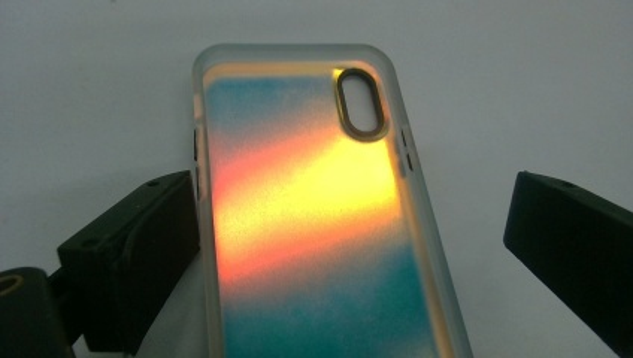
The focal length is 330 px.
Query: Does the camera see point <597, 154> from a shorter distance than the case at <314, 224>?
Result: no
Query: Please report the distance between the lens and point <260, 276>. Measure in cm. Just the number.
Result: 9.6
Query: Along the viewing direction, how far away is point <591, 152>, in cm? Just the number.
Result: 15.3
